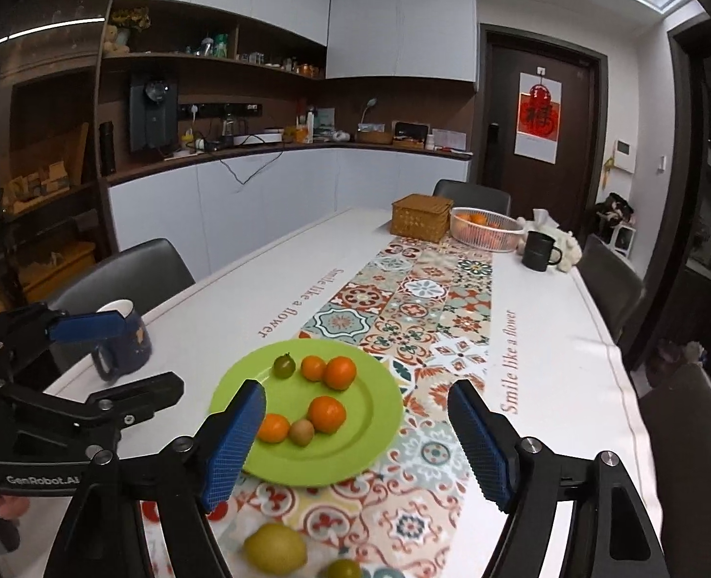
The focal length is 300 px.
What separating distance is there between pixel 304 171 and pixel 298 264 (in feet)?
3.82

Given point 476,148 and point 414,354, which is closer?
point 414,354

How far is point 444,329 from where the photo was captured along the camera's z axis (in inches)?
19.29

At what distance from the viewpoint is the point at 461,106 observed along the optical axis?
1733mm

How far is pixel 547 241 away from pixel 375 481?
75.5 cm

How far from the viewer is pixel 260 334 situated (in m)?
0.46

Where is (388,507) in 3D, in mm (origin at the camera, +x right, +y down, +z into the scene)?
(31, 203, 228)

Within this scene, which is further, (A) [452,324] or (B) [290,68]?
(B) [290,68]

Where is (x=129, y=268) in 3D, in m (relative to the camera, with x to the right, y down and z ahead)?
(-0.474, -0.049, 0.505)

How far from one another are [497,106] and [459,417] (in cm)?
240.3

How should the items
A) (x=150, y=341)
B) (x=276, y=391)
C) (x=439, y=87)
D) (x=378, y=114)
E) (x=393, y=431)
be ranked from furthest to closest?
(x=378, y=114) > (x=439, y=87) > (x=150, y=341) > (x=276, y=391) > (x=393, y=431)

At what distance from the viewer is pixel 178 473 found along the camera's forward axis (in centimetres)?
6.0

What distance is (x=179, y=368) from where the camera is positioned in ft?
1.22

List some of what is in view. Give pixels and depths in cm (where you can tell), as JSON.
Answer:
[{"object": "small green fruit", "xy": [343, 572]}, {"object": "small green tomato", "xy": [284, 366], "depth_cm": 36.4}, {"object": "dark blue mug", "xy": [125, 337]}, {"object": "brown kiwi", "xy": [301, 432], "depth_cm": 27.6}, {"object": "green plate", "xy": [376, 434], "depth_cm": 28.8}, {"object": "yellow-green pear", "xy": [275, 549], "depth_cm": 15.3}]

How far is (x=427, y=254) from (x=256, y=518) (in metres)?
0.71

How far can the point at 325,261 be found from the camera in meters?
0.71

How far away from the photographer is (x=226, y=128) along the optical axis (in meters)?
1.42

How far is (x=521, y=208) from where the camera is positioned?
2029 millimetres
